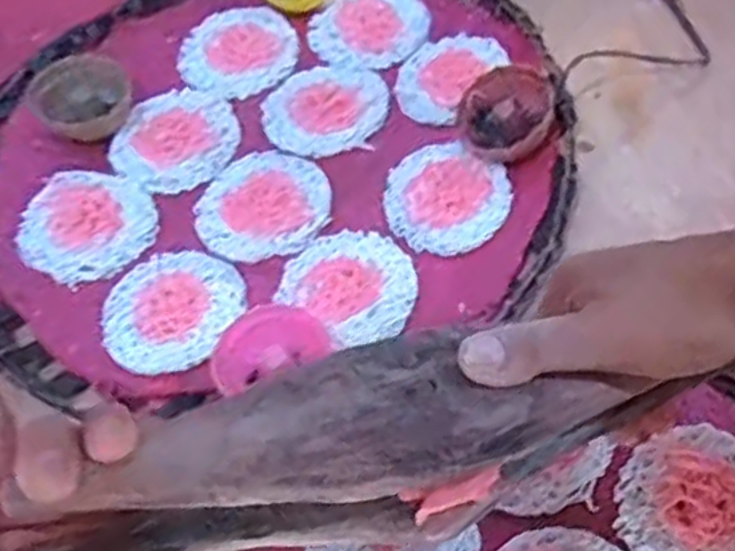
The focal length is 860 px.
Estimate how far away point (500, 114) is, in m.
0.510
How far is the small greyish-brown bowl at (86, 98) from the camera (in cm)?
54.7
